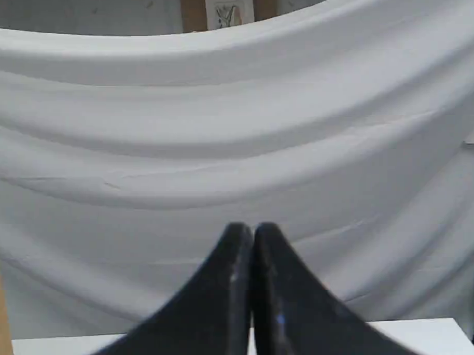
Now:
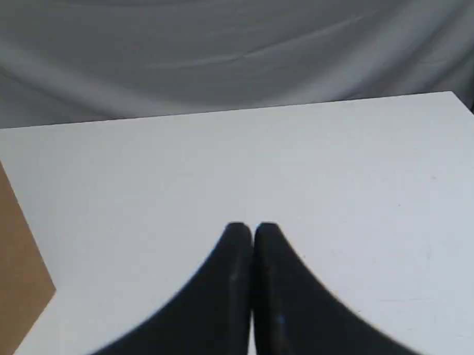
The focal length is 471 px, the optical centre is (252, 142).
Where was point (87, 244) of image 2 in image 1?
out of view
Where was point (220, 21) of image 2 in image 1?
[231, 223]
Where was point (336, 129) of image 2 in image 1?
out of view
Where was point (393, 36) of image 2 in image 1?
[394, 241]
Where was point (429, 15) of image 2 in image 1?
[426, 224]
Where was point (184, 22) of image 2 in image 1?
[198, 223]
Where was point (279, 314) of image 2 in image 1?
on the gripper
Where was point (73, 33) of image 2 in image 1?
[93, 231]
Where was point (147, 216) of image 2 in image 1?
out of view
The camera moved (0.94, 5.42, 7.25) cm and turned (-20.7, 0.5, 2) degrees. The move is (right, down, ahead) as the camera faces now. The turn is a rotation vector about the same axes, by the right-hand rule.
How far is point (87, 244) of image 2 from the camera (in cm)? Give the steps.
Same point in image 1: out of view, so can't triangulate
Depth ≈ 43.6 cm
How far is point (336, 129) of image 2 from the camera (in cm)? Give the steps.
Same point in image 1: out of view, so can't triangulate
Depth ≈ 58.5 cm
